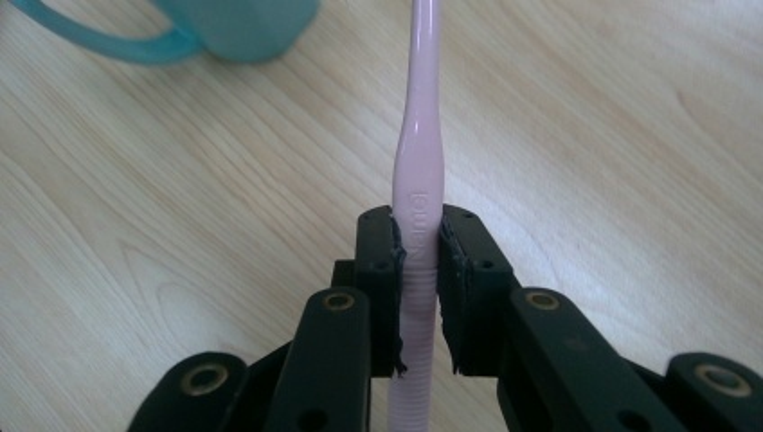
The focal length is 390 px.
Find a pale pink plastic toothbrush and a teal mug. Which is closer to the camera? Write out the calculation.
Pale pink plastic toothbrush: at (420, 166), depth ≈ 9.4 cm
Teal mug: at (245, 31), depth ≈ 17.2 cm
Depths: 9.4 < 17.2
Closer to the camera: pale pink plastic toothbrush
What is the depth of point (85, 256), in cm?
19.5
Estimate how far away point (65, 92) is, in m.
0.209
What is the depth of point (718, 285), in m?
0.172
